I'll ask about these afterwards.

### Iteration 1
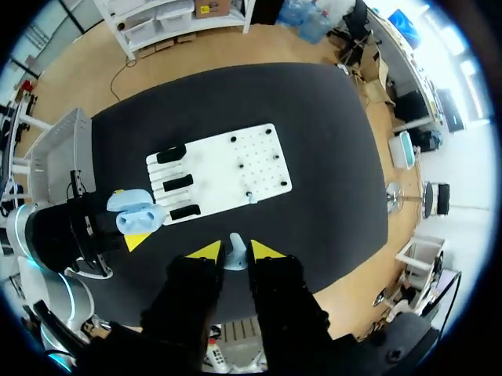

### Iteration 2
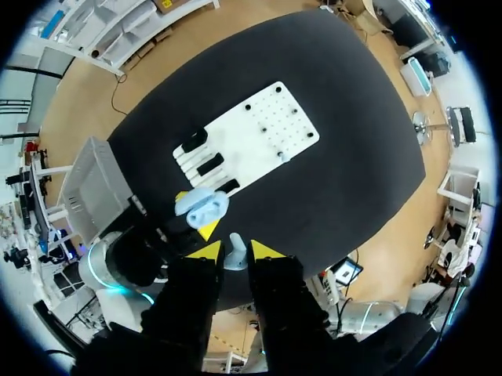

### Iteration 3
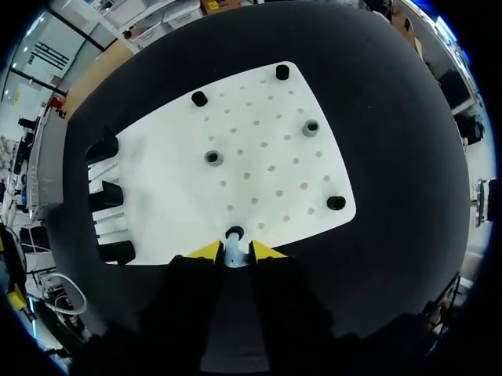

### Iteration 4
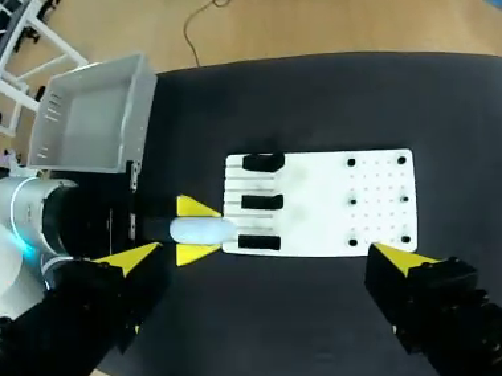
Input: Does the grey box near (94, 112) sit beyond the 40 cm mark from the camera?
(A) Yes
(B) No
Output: A
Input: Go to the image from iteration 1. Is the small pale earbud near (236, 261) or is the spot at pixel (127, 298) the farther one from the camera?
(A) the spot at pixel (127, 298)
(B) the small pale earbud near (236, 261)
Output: A
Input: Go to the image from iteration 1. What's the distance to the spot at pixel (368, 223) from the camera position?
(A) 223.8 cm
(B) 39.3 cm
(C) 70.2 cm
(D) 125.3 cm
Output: B
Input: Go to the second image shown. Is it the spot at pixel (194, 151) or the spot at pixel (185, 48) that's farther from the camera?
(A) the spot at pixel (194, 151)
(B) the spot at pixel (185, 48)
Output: B
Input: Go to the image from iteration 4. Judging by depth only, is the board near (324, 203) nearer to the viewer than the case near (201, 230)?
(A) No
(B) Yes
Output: A
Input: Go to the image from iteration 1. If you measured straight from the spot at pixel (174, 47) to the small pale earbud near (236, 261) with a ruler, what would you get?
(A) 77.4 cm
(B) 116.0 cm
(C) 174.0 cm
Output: C
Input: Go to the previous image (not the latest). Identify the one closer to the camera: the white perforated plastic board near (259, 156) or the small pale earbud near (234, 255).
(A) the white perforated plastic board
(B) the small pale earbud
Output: B
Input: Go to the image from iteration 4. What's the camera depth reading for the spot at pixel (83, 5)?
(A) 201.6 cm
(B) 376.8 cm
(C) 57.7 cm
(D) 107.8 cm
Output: A
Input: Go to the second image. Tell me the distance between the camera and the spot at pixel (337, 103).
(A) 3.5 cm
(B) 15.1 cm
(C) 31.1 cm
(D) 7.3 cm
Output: C
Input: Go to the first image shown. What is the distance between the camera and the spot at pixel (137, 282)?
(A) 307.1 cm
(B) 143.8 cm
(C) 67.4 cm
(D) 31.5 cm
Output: D
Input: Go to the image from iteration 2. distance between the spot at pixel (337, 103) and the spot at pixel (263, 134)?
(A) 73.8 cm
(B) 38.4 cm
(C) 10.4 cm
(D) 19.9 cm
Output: D
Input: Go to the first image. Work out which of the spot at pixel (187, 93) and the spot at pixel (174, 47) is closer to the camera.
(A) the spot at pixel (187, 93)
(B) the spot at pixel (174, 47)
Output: A
